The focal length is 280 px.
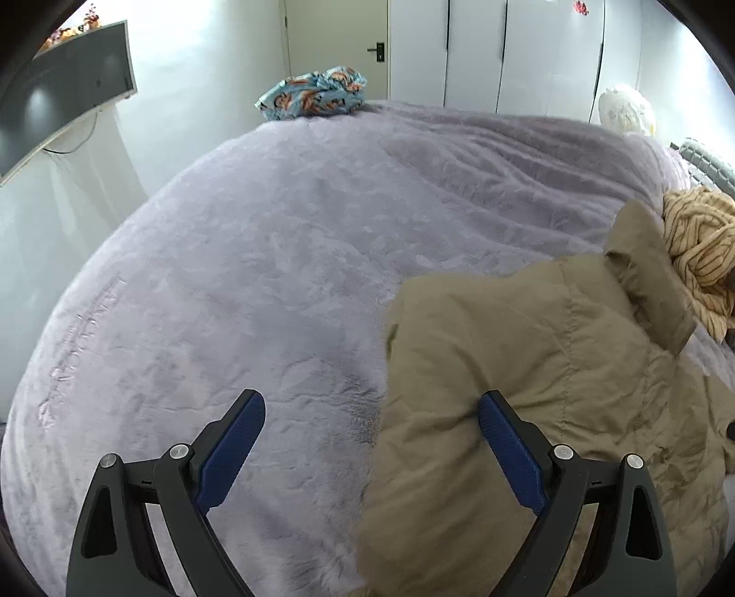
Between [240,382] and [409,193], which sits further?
[409,193]

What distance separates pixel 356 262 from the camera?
0.32 metres

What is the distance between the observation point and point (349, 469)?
18.2 cm

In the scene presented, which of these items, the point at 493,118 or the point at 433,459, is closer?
the point at 433,459

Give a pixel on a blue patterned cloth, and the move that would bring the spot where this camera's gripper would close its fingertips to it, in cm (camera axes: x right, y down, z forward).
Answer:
(317, 92), offset (-16.6, -75.9, 59.7)

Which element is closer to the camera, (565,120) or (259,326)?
(259,326)

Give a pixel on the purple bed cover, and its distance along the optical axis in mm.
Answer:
(276, 276), 284 mm

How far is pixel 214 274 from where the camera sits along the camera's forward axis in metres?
0.30

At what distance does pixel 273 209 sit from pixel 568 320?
0.38 m

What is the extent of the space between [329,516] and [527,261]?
353 millimetres

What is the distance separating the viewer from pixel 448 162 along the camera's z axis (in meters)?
0.39

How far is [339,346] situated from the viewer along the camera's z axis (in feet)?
0.80

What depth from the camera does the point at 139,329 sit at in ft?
0.85

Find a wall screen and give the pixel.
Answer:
(60, 106)

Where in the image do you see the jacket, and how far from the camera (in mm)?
(528, 391), 125 mm

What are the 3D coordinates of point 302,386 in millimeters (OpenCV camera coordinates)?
(-51, 59, 214)

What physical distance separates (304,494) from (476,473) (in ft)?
0.41

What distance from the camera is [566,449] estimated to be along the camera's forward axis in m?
0.07

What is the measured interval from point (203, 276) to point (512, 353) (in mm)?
331

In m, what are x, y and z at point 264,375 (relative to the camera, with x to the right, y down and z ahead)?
(-0.087, 0.054, 0.224)

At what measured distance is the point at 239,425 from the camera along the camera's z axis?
0.09 meters
